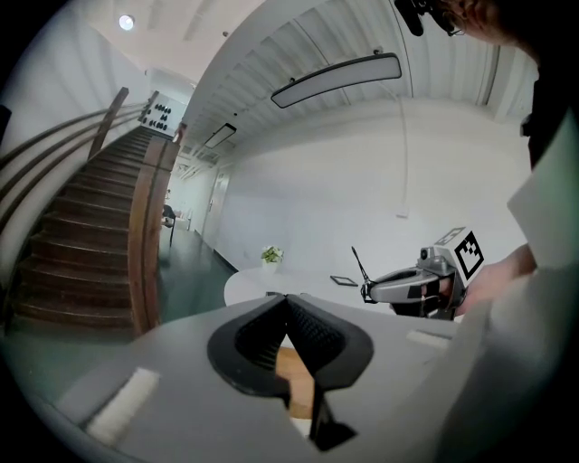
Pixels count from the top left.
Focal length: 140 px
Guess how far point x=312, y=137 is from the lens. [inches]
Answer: Approximately 58.5 inches.
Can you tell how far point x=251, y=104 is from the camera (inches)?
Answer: Maybe 60.5 inches.
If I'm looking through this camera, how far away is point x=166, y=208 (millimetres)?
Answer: It's roughly 2215 millimetres from the lens.
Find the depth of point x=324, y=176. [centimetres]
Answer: The depth is 133.6 centimetres.
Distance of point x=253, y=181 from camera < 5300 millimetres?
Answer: yes
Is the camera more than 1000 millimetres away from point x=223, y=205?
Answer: yes
